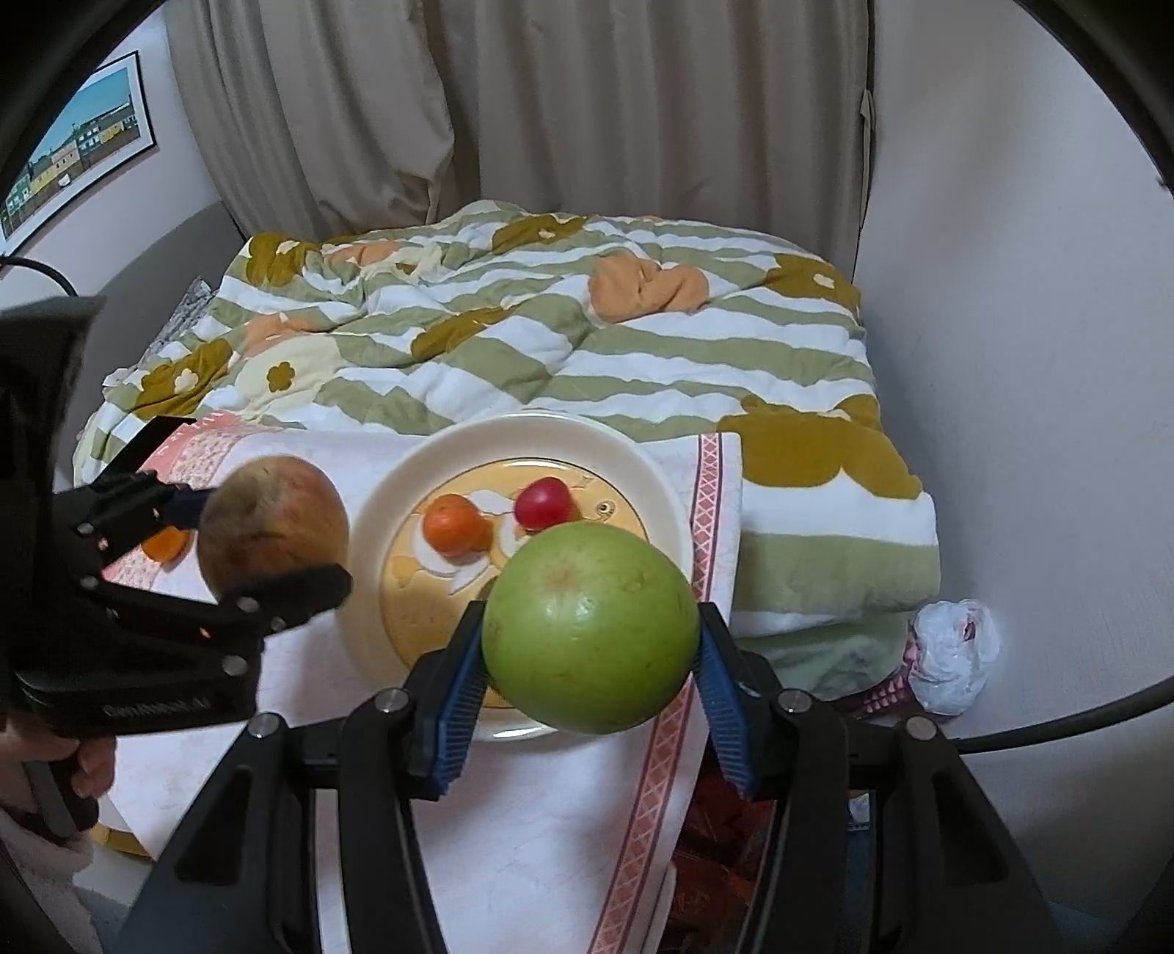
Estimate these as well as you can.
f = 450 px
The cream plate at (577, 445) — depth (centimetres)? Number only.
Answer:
28.6
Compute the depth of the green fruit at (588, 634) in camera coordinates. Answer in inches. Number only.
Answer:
3.4
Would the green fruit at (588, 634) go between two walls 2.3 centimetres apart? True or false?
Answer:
false
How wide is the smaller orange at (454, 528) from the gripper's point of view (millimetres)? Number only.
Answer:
39
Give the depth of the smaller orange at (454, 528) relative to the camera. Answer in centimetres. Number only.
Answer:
24.4
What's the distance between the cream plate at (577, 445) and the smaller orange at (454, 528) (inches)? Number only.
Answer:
3.7
